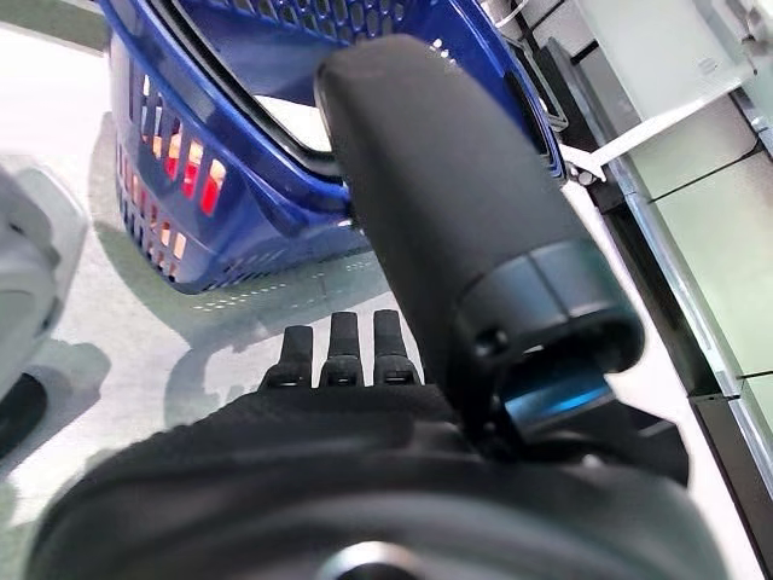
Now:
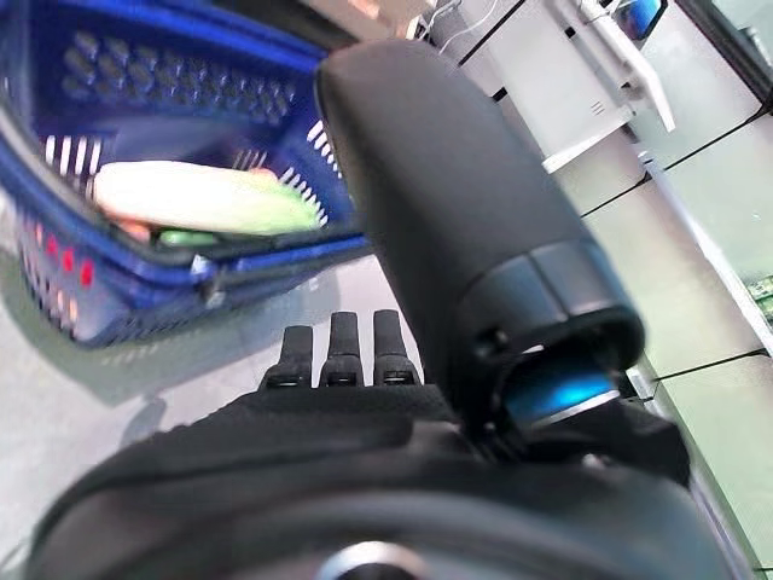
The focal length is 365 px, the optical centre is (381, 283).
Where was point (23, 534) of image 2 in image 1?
hidden
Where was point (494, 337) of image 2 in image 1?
on the gripper
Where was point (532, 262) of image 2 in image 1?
on the gripper
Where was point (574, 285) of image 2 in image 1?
on the gripper
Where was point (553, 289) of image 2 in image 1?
on the gripper
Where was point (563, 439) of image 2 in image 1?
on the gripper
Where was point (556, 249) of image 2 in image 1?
on the gripper
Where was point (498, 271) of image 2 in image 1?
on the gripper
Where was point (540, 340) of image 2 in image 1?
on the gripper
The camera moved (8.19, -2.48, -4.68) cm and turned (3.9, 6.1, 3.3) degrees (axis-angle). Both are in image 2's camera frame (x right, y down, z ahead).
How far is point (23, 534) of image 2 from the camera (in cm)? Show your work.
In image 1: hidden, so can't triangulate
Depth ≈ 35.6 cm
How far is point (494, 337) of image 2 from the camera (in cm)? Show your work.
In image 1: it moves with the camera, so can't triangulate
Depth ≈ 5.4 cm
